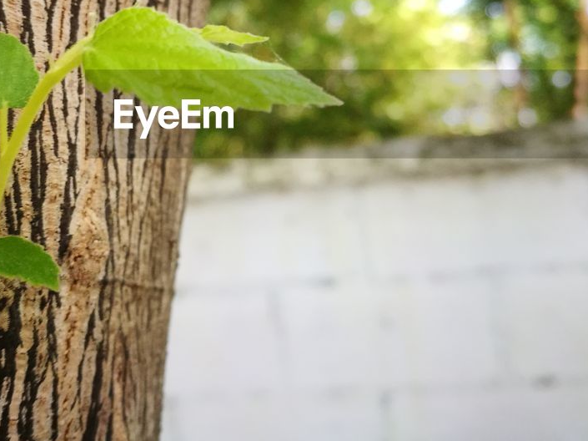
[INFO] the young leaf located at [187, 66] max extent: 6.6 cm
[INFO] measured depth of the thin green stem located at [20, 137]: 23.6 cm
